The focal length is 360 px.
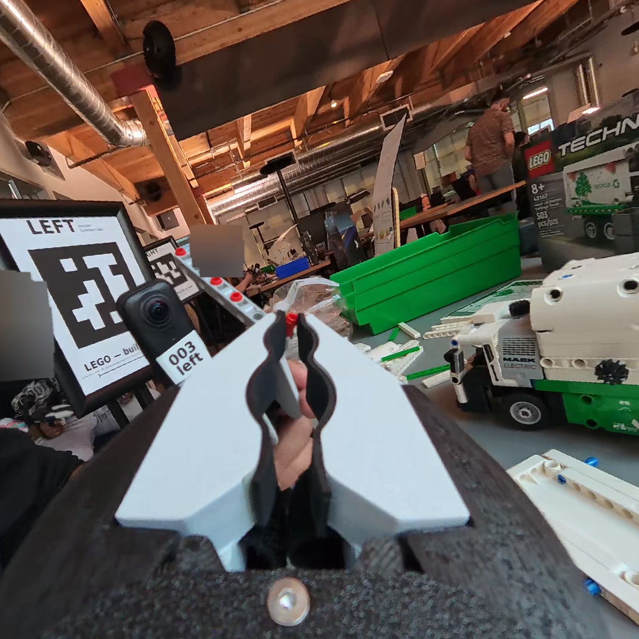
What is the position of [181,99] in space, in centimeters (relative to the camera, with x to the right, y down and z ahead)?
(-143.6, -220.1, 381.2)

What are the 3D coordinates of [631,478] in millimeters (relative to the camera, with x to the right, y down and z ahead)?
(162, 85, 193)

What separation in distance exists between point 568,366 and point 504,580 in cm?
20.1

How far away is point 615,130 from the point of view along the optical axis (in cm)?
44.7

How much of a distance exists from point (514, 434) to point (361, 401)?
8.56 inches

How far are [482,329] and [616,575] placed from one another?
0.154 meters

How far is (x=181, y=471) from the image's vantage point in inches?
2.67

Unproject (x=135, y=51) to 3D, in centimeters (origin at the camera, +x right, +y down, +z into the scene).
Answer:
(-177.1, -250.9, 356.9)

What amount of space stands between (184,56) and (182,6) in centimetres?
38.7

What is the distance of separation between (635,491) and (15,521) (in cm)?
47.4

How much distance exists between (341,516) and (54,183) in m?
4.882

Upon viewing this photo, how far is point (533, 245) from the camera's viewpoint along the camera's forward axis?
0.735 metres

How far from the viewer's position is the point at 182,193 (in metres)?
3.817

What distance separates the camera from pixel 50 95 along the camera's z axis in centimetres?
343.8

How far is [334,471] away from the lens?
70 mm

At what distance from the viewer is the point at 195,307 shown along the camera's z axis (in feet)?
9.784

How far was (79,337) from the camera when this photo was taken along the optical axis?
1.674ft

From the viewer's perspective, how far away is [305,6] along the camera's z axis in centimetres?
382.3
